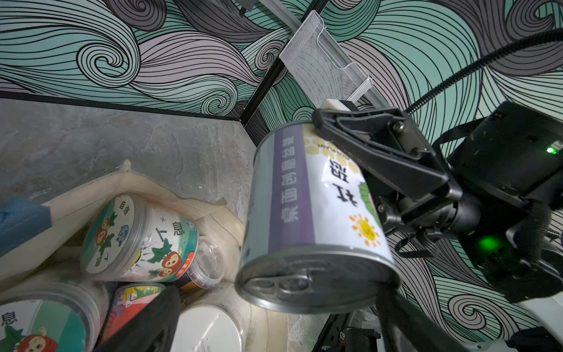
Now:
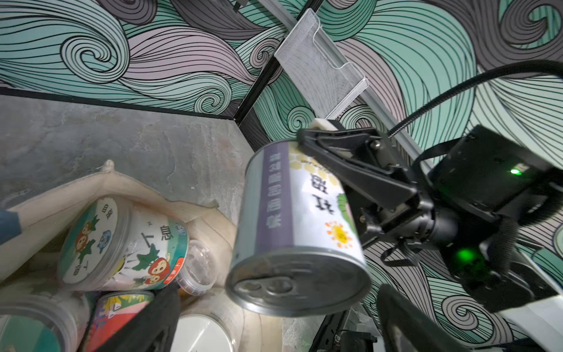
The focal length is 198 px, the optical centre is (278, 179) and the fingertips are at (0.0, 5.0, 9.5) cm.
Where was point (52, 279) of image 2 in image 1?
[75, 270]
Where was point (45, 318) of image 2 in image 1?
[73, 303]
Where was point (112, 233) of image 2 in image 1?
[129, 228]
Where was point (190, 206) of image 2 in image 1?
[200, 203]
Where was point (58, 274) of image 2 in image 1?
[81, 265]
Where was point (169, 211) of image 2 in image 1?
[180, 208]
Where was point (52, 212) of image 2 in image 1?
[77, 207]
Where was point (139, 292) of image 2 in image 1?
[153, 284]
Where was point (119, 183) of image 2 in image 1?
[135, 181]
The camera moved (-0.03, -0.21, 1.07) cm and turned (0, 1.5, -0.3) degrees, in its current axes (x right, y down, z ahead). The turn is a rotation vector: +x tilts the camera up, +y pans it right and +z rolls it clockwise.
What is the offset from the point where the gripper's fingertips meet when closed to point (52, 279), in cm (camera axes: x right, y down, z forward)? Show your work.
Match in image 1: (75, 270)
Lens distortion: small
Without the rotation = (75, 270) rotated by (0, -1.5, 0.3) degrees = (64, 271)
Disparity in x = 64 - 52 = 12 px
Pixels from centre = 64 - 278 = -214 px
Depth = (focal length * move right - pixels from centre * move ahead) / disparity = (198 * (-0.03) - (-214) * 1.07) / 12 = (-5.94 - (-228.98)) / 12 = 223.04 / 12 = 18.6 cm
Right of the camera ≈ -21.4 cm
Down from the camera ≈ 8.8 cm
Offset = (right, down, depth) - fingertips = (-21.4, 8.8, 18.6) - (0.0, 5.0, 9.5) = (-21.4, 3.8, 9.1) cm
Between the fingers? no
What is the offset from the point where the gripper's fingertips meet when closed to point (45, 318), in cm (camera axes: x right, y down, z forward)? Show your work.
Match in image 1: (73, 303)
Lens distortion: small
Without the rotation = (73, 303) rotated by (0, -1.5, 0.3) degrees = (61, 305)
Disparity in x = 61 - 45 = 16 px
Pixels from centre = 61 - 278 = -217 px
Depth = (focal length * move right - pixels from centre * move ahead) / disparity = (198 * (-0.03) - (-217) * 1.07) / 16 = (-5.94 - (-232.19)) / 16 = 226.25 / 16 = 14.1 cm
Right of the camera ≈ -16.7 cm
Down from the camera ≈ 9.3 cm
Offset = (right, down, depth) - fingertips = (-16.7, 9.3, 14.1) - (0.0, 5.0, 9.5) = (-16.7, 4.3, 4.6) cm
Between the fingers? no
